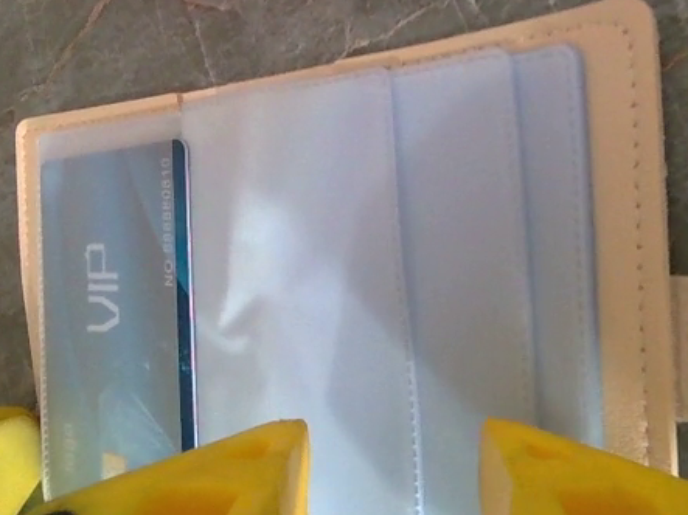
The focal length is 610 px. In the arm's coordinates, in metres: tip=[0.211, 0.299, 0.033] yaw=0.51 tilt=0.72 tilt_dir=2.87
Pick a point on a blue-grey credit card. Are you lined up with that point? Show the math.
Blue-grey credit card: at (117, 404)
Where the gripper would land if lowered vertically: (439, 425)
Gap right in the image ≈ -0.080 m
Gap up in the image ≈ -0.006 m (as if seen from straight overhead; perspective puts the point's pixel above the landing spot)
Image right, in the arm's axes = (cos(yaw), sin(yaw)) = (cos(0.51), sin(0.51)) = (0.873, 0.488)
Image up, in the arm's axes = (-sin(yaw), cos(yaw)) = (-0.488, 0.873)
Move = gap right × image right + gap up × image up = -0.080 × (0.873, 0.488) + (-0.006) × (-0.488, 0.873) = (-0.067, -0.044) m
New position = tip + move = (0.211, 0.299) + (-0.067, -0.044) = (0.144, 0.255) m
Length of the move = √((-0.067)² + (-0.044)²) = 0.080 m
Lined up (within 0.02 m)? 0.080 ≥ 0.02, so no
